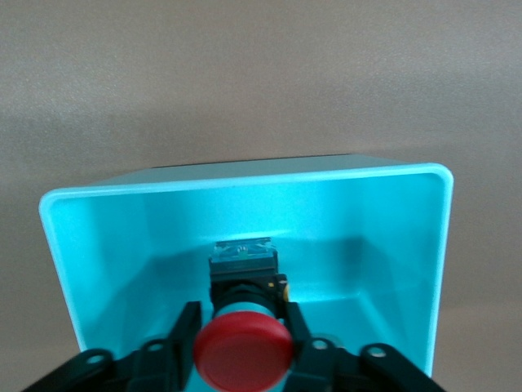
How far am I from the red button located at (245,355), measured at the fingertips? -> About 47 mm
